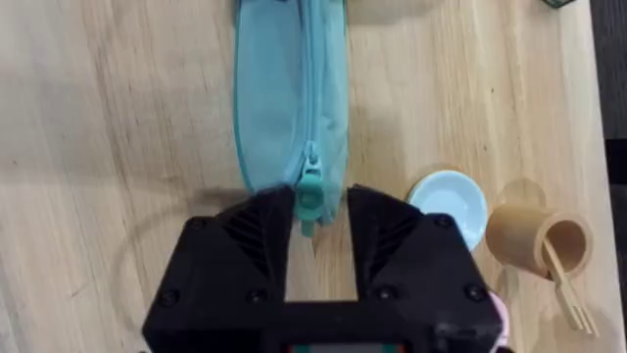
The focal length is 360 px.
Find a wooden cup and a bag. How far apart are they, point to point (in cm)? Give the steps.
Wooden cup: pixel (521, 226), depth: about 30.2 cm
Bag: pixel (290, 101), depth: about 21.0 cm
Gap in the image plane: about 20.7 cm
Depth gap = 30.2 - 21.0 = 9.2 cm
Total distance = sqrt(gap in the image plane^2 + depth gap^2) = sqrt(20.7^2 + 9.2^2) = 22.7 cm
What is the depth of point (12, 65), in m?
0.251
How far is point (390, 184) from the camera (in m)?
0.315
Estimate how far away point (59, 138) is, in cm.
25.9
